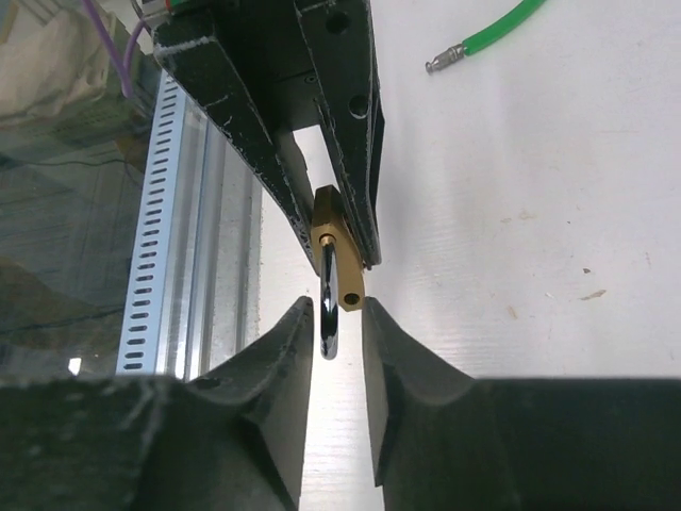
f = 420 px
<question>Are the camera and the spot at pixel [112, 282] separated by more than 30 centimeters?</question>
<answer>yes</answer>
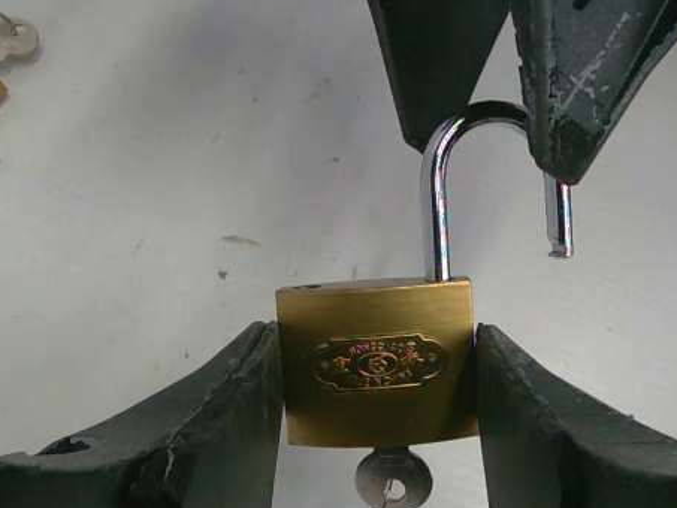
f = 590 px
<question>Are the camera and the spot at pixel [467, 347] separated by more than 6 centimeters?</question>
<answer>yes</answer>
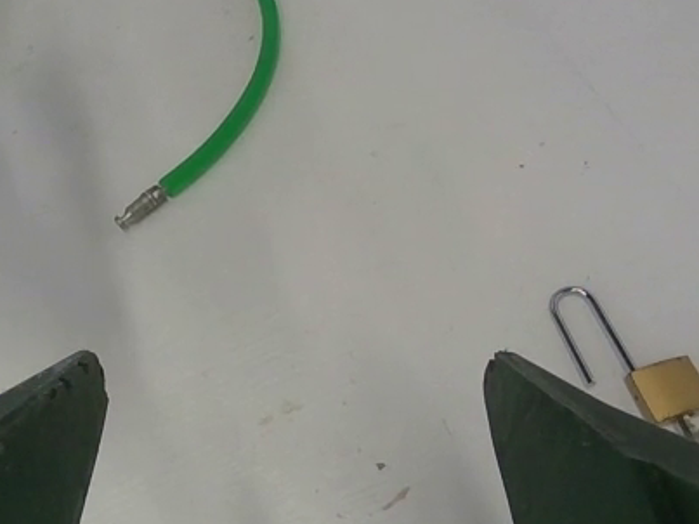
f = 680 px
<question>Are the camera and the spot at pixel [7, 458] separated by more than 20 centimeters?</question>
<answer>no</answer>
